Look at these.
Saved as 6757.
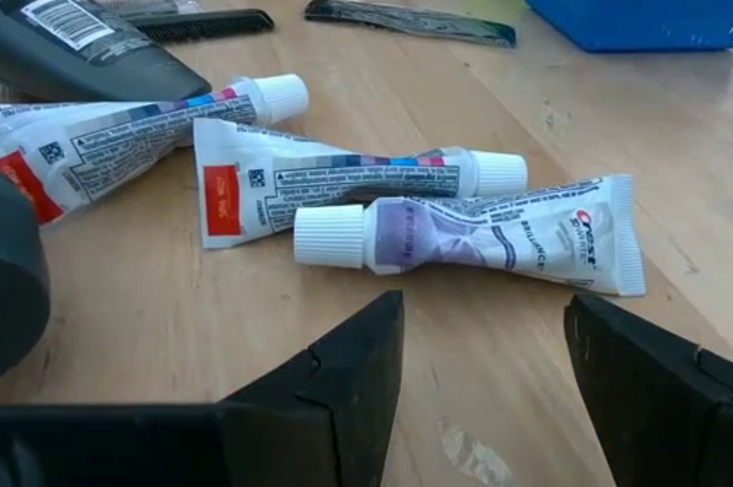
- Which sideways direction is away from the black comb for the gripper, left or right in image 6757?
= right
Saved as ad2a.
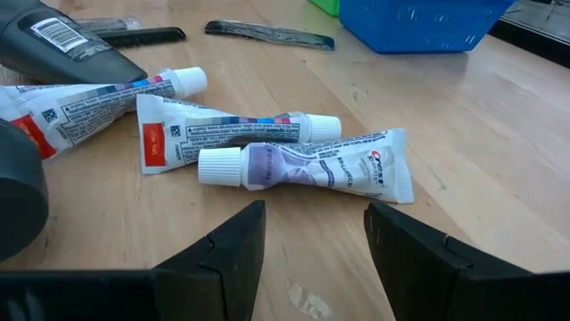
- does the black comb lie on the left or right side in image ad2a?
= left
